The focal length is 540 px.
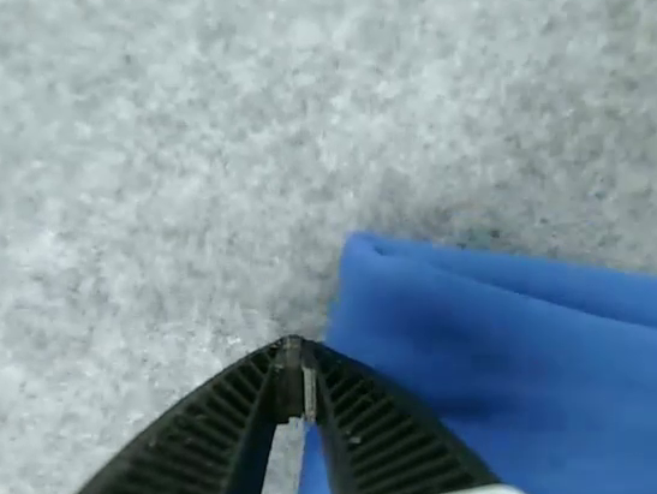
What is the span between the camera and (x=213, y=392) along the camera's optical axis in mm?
105

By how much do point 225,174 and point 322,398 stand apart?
0.235 feet

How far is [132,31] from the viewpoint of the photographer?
0.14m

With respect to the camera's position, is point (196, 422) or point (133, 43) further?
point (133, 43)

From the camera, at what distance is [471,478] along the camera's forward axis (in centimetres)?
8.4

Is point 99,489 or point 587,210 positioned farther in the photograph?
point 587,210

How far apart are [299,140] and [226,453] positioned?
86mm

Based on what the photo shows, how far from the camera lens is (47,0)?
0.447 feet

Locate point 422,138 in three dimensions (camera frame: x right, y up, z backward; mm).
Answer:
(25, 29, -150)

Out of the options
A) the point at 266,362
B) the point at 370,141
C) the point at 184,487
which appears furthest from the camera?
the point at 370,141

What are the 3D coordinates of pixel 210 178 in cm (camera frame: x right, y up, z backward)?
(-3.2, 1.9, -15.0)

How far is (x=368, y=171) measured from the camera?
0.15 m

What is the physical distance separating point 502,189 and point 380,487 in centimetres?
9.8

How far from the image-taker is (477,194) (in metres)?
0.15

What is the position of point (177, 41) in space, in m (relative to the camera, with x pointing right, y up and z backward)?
(-0.038, 0.052, -0.140)

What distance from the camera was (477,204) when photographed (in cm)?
15.6

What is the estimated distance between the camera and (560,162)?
5.99 inches

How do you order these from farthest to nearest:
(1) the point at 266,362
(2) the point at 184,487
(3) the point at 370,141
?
1. (3) the point at 370,141
2. (1) the point at 266,362
3. (2) the point at 184,487

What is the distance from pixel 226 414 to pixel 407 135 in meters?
0.09

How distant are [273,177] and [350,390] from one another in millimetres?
68

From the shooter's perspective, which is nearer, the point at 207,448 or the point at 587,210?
the point at 207,448

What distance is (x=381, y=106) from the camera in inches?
5.77

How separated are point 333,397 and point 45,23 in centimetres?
11.6
